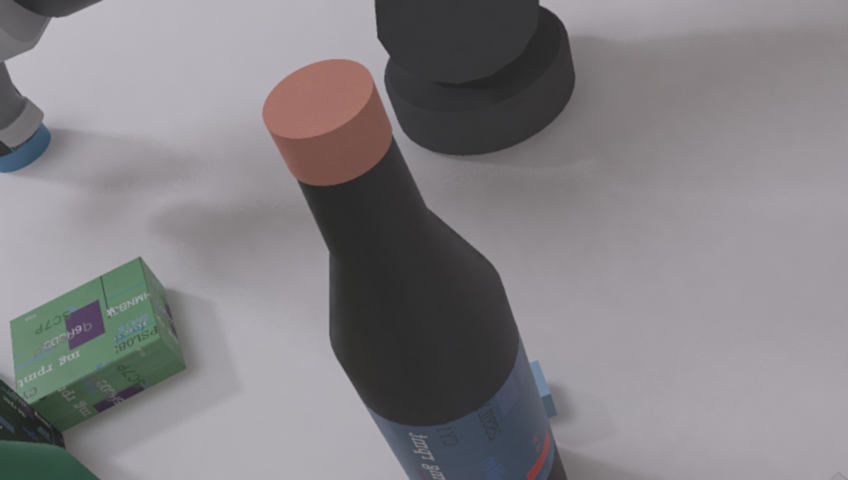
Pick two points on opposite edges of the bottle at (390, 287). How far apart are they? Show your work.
Real size ≈ 5.2 cm
Edge pixels: (329, 308), (484, 256)
Apparent size = √((484 - 329)² + (308 - 256)²) = 163 px
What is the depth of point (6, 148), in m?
0.649
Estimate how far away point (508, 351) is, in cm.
29.9
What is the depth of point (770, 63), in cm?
53.0
